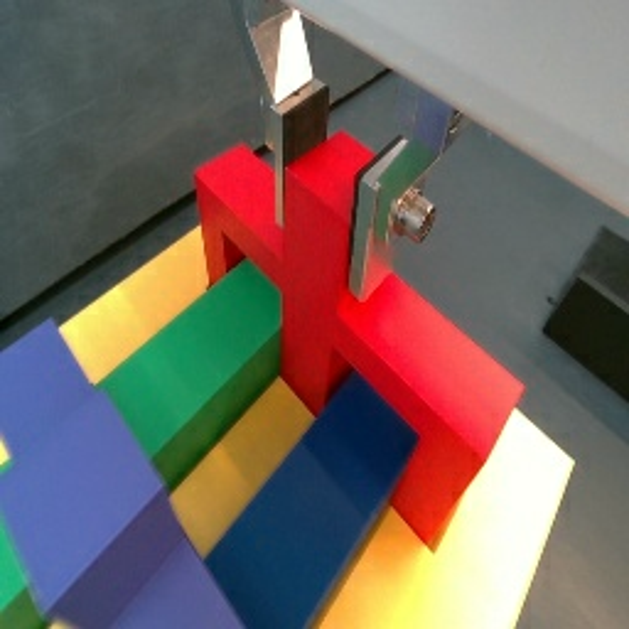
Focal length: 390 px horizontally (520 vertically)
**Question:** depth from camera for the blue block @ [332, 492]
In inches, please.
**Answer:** approximately 5.7 in

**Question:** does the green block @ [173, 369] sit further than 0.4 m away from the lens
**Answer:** no

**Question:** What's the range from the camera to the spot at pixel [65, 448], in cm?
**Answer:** approximately 9.8 cm

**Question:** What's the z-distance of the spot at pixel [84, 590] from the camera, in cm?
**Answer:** approximately 8.9 cm

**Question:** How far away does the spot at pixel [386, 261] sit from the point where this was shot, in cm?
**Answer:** approximately 13.4 cm

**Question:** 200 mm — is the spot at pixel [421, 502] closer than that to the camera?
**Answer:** yes

